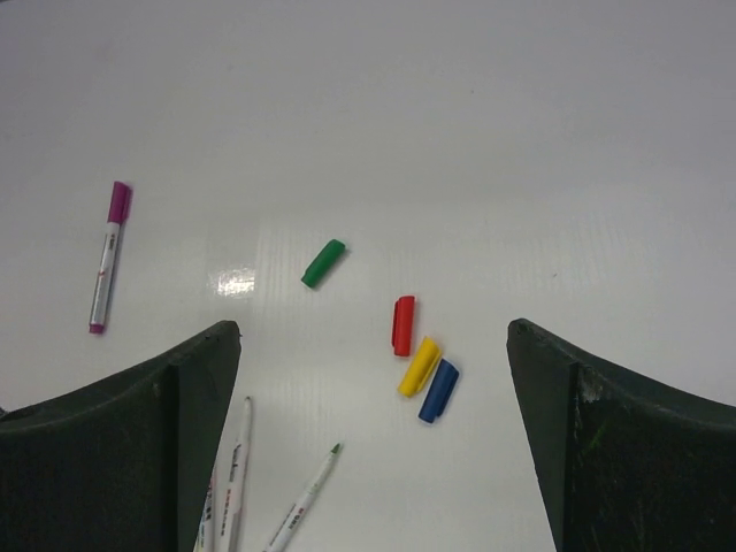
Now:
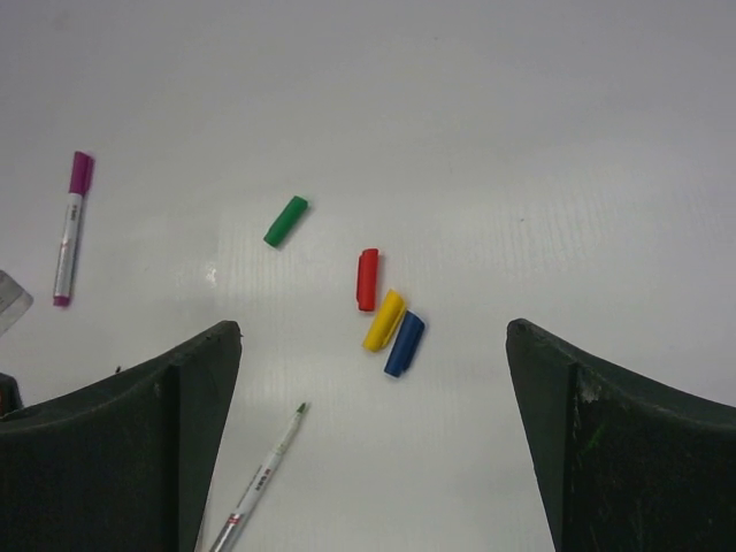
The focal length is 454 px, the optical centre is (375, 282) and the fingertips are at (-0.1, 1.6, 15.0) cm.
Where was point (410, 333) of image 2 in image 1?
[445, 380]
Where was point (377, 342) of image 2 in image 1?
[412, 387]
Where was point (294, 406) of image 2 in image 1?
[329, 447]
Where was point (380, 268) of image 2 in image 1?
[415, 315]
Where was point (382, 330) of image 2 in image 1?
[417, 376]
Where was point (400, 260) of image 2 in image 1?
[436, 308]
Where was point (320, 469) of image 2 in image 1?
[352, 511]
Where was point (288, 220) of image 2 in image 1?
[325, 262]
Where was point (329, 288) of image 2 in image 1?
[365, 331]
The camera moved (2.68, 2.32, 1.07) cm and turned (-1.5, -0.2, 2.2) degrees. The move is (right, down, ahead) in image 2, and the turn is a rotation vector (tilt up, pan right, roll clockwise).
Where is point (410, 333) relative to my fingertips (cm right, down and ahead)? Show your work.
Same point in image 1: (445, 380)
Lens distortion: small
Corrected for the turn = (445, 380) rotated by (1.5, 0.2, -2.2) degrees = (450, 365)
Disparity in x = 450 − 410 = 40 px
Pixels from centre = 450 − 375 = 75 px
Depth = (focal length × move right − pixels from centre × move ahead) ÷ disparity = (454 × 2.68 − 75 × 1.07) ÷ 40 = (1216.72 − 80.25) ÷ 40 = 1136.47 ÷ 40 = 28.4 cm
Right of the camera = (x − centre x) × depth ÷ focal length = (410 − 375) × 28.4 ÷ 454 = 2.2 cm
Down from the camera = (y − centre y) × depth ÷ focal length = (333 − 282) × 28.4 ÷ 454 = 3.2 cm
Offset = (right, down, depth) − fingertips = (2.2, 3.2, 28.4) − (-0.1, 1.6, 15.0) = (2.3, 1.6, 13.4) cm
Between the fingers? no
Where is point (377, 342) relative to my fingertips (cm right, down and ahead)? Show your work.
Same point in image 1: (412, 387)
Lens distortion: small
Corrected for the turn = (412, 387) rotated by (1.5, 0.2, -2.2) degrees = (417, 373)
Disparity in x = 417 − 377 = 40 px
Pixels from centre = 417 − 375 = 42 px
Depth = (focal length × move right − pixels from centre × move ahead) ÷ disparity = (454 × 2.68 − 42 × 1.07) ÷ 40 = (1216.72 − 44.94) ÷ 40 = 1171.78 ÷ 40 = 29.3 cm
Right of the camera = (x − centre x) × depth ÷ focal length = (377 − 375) × 29.3 ÷ 454 = 0.1 cm
Down from the camera = (y − centre y) × depth ÷ focal length = (342 − 282) × 29.3 ÷ 454 = 3.9 cm
Offset = (right, down, depth) − fingertips = (0.1, 3.9, 29.3) − (-0.1, 1.6, 15.0) = (0.2, 2.3, 14.3) cm
Between the fingers? no
